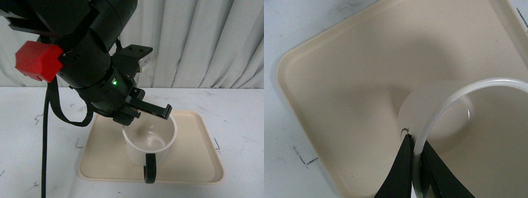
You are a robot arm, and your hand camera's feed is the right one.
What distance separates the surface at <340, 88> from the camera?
0.206m.

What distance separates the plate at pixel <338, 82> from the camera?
0.206m.

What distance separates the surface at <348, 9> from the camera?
0.208m.

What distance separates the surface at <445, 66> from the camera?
0.210m.

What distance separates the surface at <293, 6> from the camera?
0.207m.

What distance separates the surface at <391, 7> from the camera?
0.212m.

